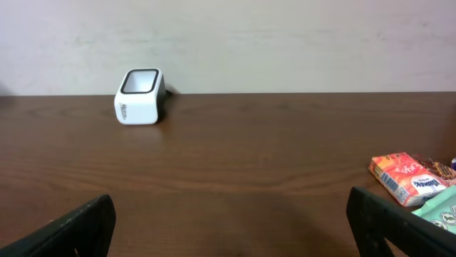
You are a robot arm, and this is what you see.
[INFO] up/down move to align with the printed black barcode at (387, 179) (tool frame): 12.1 cm down.
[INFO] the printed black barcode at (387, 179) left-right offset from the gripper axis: 21.7 cm to the right.
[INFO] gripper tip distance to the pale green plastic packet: 29.2 cm.
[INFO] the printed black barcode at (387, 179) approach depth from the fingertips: 18.2 cm.
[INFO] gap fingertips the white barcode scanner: 42.0 cm.
